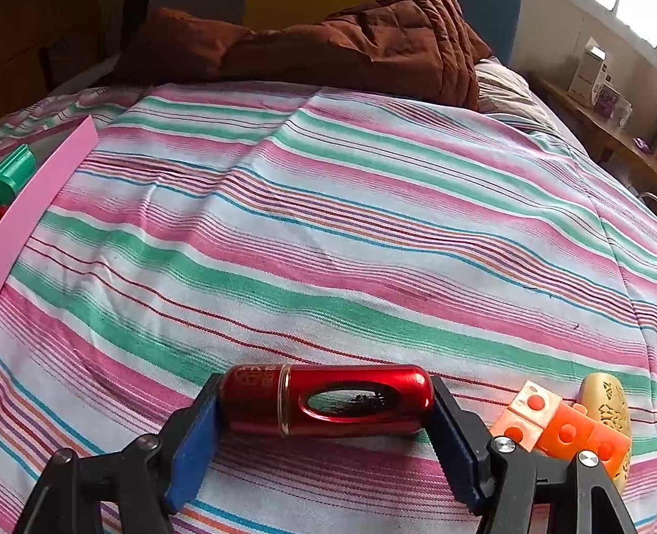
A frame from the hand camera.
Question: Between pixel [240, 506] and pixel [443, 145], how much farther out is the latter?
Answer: 17.8 cm behind.

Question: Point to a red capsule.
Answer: [327, 400]

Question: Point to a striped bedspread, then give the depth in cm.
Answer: [327, 221], 18.1 cm

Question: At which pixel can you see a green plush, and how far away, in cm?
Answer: I can't spot any green plush.

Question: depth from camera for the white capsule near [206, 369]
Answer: I can't answer that: there isn't a white capsule in the photo.

